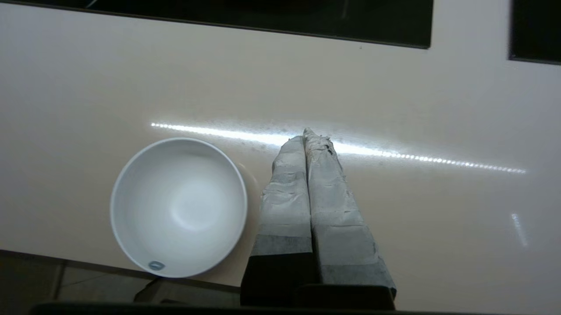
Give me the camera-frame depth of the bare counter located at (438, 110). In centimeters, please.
29.9 cm.
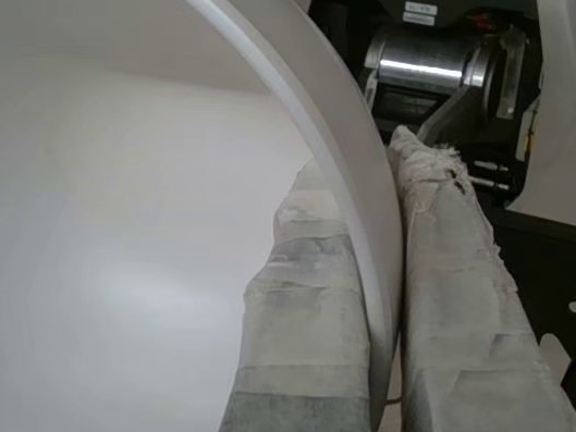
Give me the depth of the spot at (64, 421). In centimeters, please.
14.1 cm.
